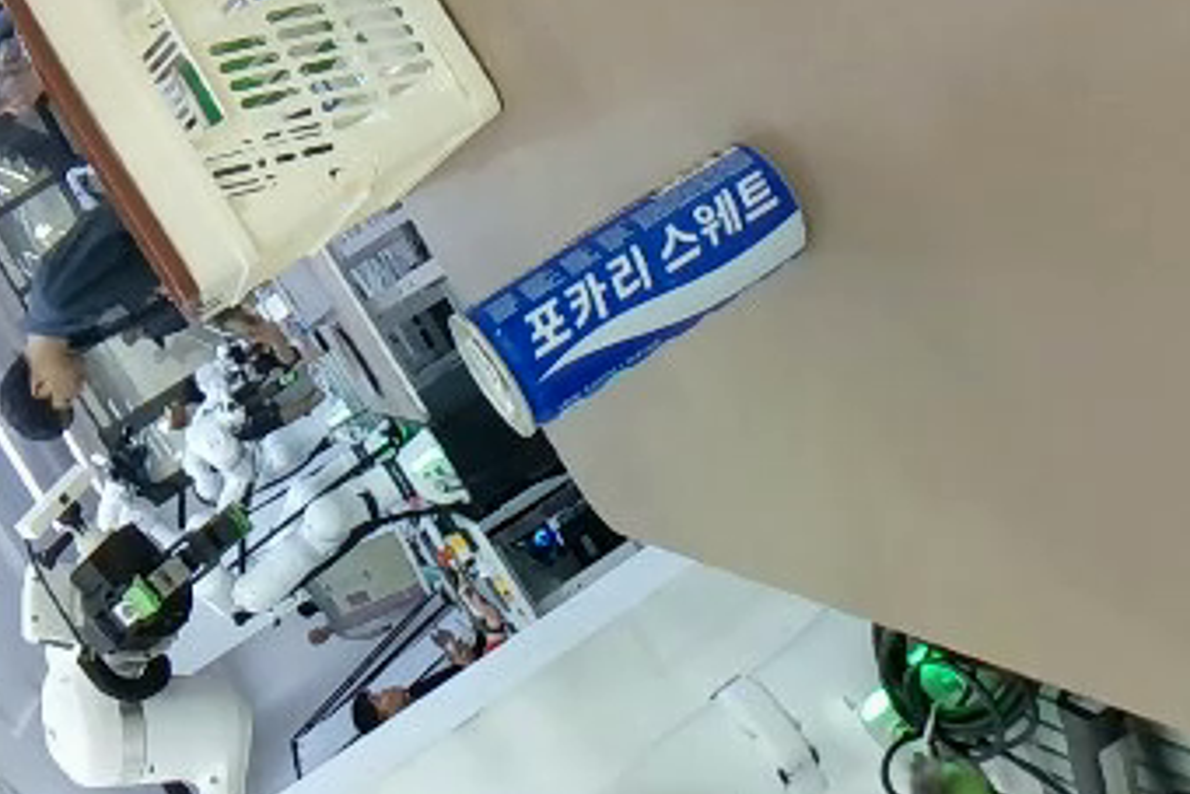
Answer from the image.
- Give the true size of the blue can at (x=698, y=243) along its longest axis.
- 137 mm
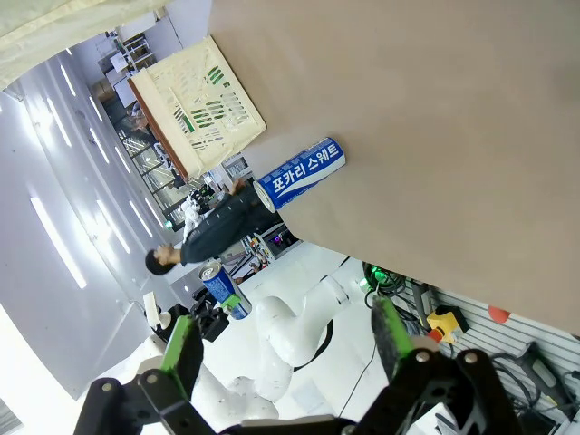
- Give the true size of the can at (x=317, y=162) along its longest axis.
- 136 mm
